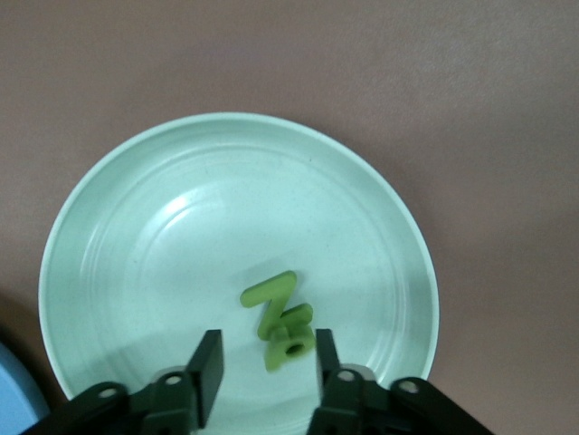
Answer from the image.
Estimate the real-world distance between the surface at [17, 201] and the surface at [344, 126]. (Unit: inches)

7.5 in

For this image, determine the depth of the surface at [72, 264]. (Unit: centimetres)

18.1 cm

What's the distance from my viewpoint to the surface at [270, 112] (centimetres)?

18.7 cm

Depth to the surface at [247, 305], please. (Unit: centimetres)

18.7 cm

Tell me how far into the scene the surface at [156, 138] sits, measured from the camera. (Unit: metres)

0.165 m

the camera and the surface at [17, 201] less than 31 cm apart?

Yes

